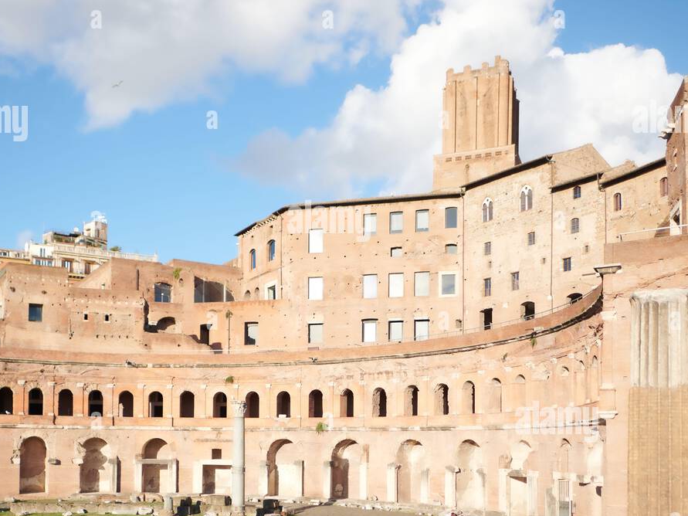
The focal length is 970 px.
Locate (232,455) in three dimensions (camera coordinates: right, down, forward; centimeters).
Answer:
(-623, 1097, 5370)

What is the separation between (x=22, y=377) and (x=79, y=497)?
787cm

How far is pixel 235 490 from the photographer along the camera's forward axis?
42626mm

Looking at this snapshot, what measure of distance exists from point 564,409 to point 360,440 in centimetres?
1589

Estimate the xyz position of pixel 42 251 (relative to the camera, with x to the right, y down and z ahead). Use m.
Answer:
(-24.59, -0.53, 78.38)

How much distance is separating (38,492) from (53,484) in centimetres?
89

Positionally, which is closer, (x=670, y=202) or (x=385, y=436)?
(x=670, y=202)

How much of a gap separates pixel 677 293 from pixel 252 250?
40.1m

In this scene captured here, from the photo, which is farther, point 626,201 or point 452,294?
point 452,294

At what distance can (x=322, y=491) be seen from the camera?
50.9 m

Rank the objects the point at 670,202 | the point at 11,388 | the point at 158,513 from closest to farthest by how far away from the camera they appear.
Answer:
the point at 670,202
the point at 158,513
the point at 11,388

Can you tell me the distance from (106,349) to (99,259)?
21764mm

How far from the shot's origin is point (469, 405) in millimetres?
46073

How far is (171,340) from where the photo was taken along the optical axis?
2313 inches

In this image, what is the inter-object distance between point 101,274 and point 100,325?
13.4ft

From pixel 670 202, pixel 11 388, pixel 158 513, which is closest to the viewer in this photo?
pixel 670 202

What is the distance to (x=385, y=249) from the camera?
56.0m

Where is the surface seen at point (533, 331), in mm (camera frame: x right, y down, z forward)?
(7911, 3072, 40412)

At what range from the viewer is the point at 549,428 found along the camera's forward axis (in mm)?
38261

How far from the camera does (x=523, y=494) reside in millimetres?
41069

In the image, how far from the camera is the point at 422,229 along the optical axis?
182ft

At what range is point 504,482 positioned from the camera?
41652mm

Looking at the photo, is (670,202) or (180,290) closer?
(670,202)
